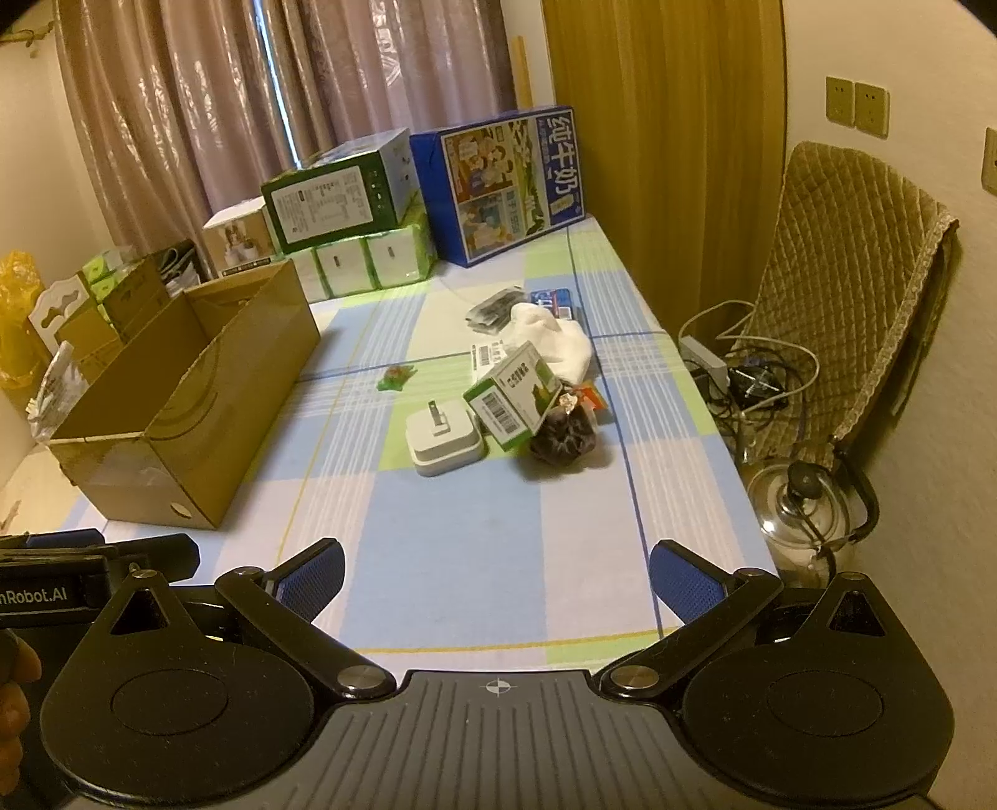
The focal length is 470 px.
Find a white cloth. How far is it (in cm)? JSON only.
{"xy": [562, 344], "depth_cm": 47.3}
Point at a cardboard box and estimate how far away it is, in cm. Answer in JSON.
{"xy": [161, 442], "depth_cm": 32.2}
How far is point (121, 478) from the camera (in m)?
0.350
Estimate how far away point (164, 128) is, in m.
1.168
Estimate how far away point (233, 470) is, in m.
0.427
